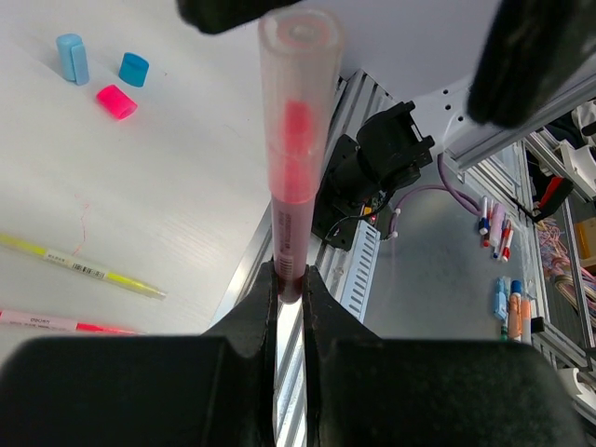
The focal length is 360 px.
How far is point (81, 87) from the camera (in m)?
0.368
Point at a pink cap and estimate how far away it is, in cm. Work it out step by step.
Position in the image: (113, 98)
Edges: (108, 109), (124, 94)
Size in the image = sqrt((124 - 108)^2 + (109 - 94)^2) = 22 px
Actual size ≈ 2.3 cm
Depth = focal length * actual size / size in the image = 360 * 2.3 / 22 = 37.6 cm
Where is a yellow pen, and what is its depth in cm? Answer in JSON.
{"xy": [54, 256], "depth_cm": 29.0}
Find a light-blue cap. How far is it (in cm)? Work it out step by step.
Position in the image: (135, 67)
Edges: (129, 84), (137, 56)
Size in the image = sqrt((137 - 129)^2 + (84 - 56)^2) = 29 px
Actual size ≈ 3.2 cm
Depth = focal length * actual size / size in the image = 360 * 3.2 / 29 = 39.7 cm
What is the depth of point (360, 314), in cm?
45.4
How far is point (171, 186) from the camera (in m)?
0.380
